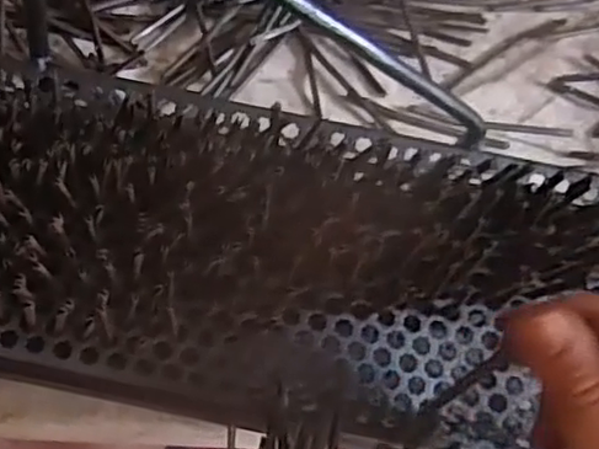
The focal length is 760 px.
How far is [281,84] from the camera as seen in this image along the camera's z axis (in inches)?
18.61

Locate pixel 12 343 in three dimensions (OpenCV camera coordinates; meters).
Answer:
(-0.121, 0.051, 0.304)

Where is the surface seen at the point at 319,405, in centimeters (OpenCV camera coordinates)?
(0.5, 7.2, 31.3)

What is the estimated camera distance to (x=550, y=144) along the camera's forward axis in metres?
0.50

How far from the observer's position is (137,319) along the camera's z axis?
0.32 metres

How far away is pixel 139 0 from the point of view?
45.8 cm

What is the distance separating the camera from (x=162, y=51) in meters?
0.45

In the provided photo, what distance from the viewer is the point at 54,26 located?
1.425 feet

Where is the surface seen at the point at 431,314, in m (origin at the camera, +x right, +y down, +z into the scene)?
(0.053, 0.040, 0.363)

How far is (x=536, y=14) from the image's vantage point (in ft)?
1.74

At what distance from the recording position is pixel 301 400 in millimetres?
313

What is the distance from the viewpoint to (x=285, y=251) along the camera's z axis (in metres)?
0.34
